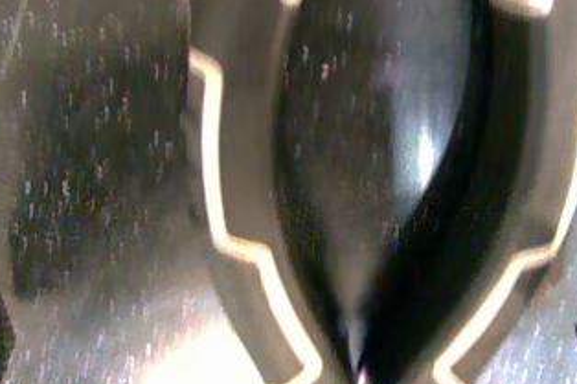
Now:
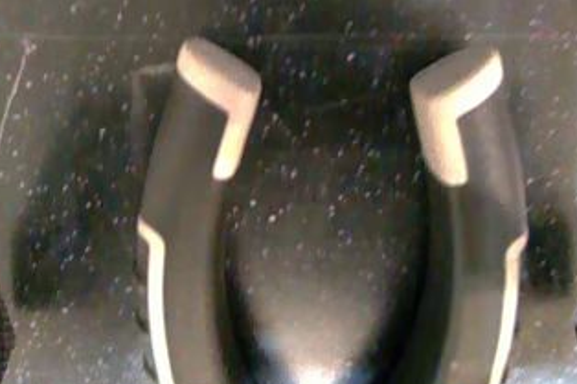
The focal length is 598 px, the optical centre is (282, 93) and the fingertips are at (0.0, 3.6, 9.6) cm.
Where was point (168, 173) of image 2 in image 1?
out of view
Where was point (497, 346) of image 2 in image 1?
[570, 186]
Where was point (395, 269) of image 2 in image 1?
[452, 125]
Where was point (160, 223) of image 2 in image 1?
[219, 51]
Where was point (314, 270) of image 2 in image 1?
[367, 126]
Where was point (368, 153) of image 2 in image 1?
out of view
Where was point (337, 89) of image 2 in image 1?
out of view
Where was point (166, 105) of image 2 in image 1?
out of view
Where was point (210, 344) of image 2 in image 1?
[267, 184]
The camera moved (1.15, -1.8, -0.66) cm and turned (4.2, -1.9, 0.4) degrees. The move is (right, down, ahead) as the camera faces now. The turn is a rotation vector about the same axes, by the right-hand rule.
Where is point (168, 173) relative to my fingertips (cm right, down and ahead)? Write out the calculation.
In image 1: out of view, so can't triangulate
Depth by eye ≈ 8.2 cm
Right of the camera = (x - centre x) × depth / focal length = (168 - 282) × 8.2 / 598 = -1.6 cm
Down from the camera = (y - centre y) × depth / focal length = (173 - 93) × 8.2 / 598 = 1.1 cm
From the fingertips = (right, down, depth) - fingertips = (-1.6, 1.1, 8.2) - (0.0, 3.6, 9.6) = (-1.6, -2.5, -1.4) cm
Between the fingers? no
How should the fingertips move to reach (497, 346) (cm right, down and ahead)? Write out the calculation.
In image 1: (570, 186)
Lens distortion: small
Without the rotation = (570, 186) rotated by (-4.2, 1.9, -0.4) degrees = (600, 231)
Parallax in y = 231 - 346 = -115 px
Pixels from centre = 231 - 93 = 138 px
Depth = (focal length × move down - pixels from centre × move ahead) / parallax = (598 × (-1.8) - 138 × (-0.66)) / (-115) = (-1076.4 - (-91.08)) / (-115) = -985.32 / (-115) = 8.6 cm
Right of the camera = (x - centre x) × depth / focal length = (497 - 282) × 8.6 / 598 = 3.1 cm
Down from the camera = (y - centre y) × depth / focal length = (346 - 93) × 8.6 / 598 = 3.6 cm
From the fingertips = (right, down, depth) - fingertips = (3.1, 3.6, 8.6) - (0.0, 3.6, 9.6) = (3.1, 0.0, -1.0) cm
Between the fingers? maybe
